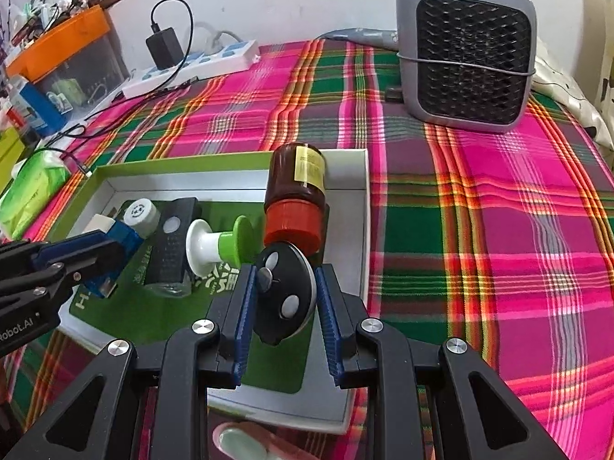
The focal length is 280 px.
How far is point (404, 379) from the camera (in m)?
0.053
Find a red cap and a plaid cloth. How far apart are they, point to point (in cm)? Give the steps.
Red cap: at (297, 221), depth: about 12.5 cm
Plaid cloth: at (505, 242), depth: about 13.2 cm
Gap in the image plane: about 13.1 cm
Depth gap = 13.2 - 12.5 = 0.7 cm
Straight-line distance = sqrt(gap in the image plane^2 + depth gap^2) = sqrt(13.1^2 + 0.7^2) = 13.1 cm
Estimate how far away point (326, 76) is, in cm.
31.0
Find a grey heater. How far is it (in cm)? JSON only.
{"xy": [467, 29], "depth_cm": 13.8}
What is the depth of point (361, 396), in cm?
10.5
